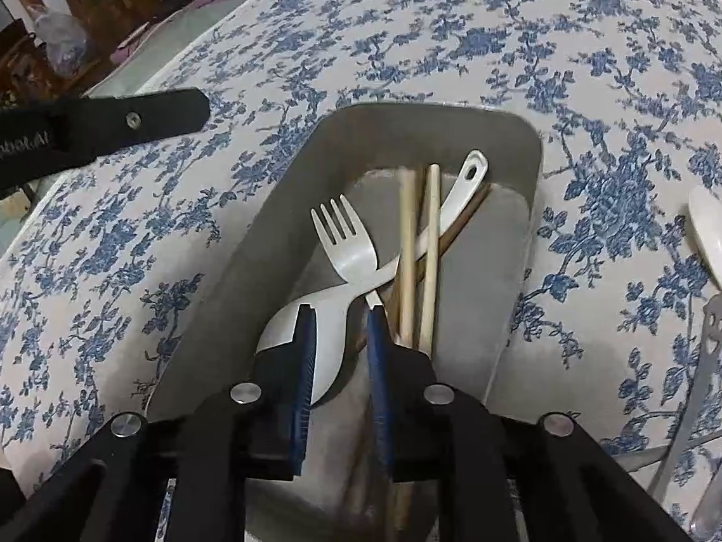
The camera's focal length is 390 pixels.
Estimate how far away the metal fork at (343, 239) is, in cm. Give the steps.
Physical size ≈ 2.5 cm
Edges: (324, 249), (365, 229)
Size in pixels = √((365 - 324)² + (249 - 229)²) = 46 px
Distance = focal length × physical size / size in pixels = 390 × 2.5 / 46 = 21.2 cm
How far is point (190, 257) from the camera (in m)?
0.26
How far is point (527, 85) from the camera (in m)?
0.27
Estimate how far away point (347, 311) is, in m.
0.18
